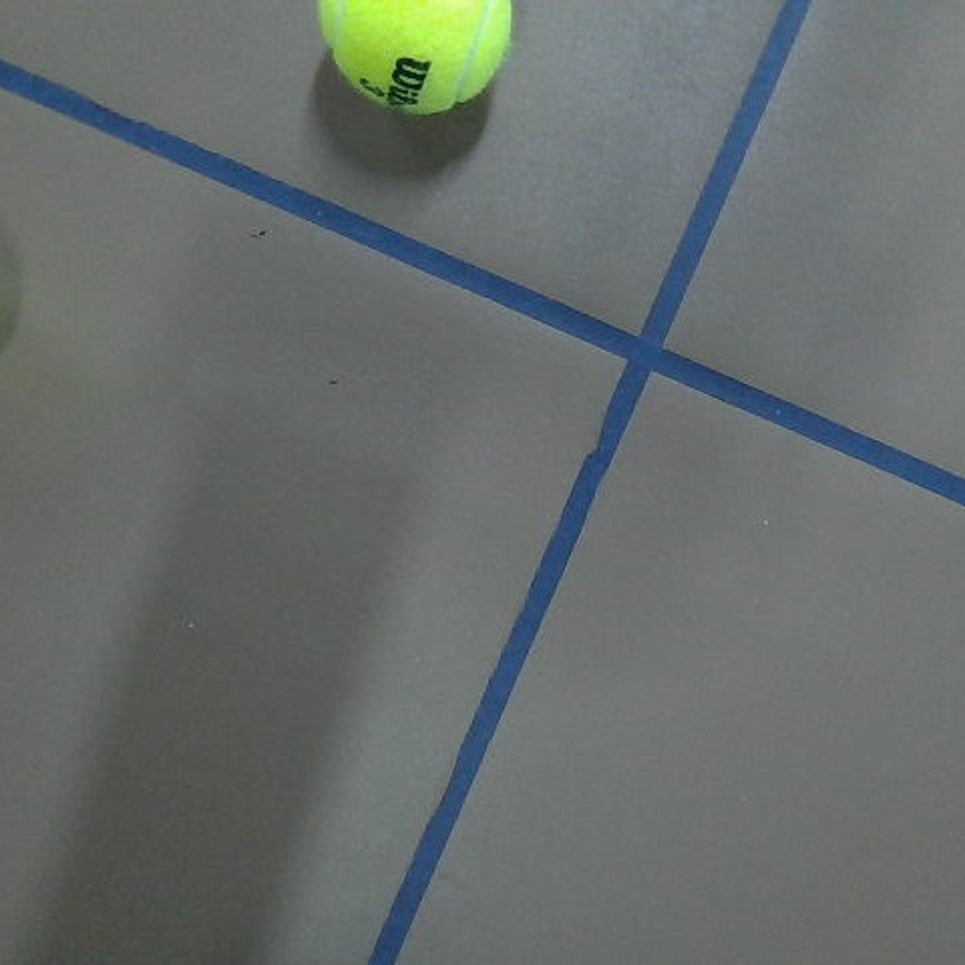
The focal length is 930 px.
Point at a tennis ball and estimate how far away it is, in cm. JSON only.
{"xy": [419, 55], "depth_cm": 31.6}
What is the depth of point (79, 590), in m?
0.37
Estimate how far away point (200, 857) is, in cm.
37.1
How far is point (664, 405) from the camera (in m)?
0.38
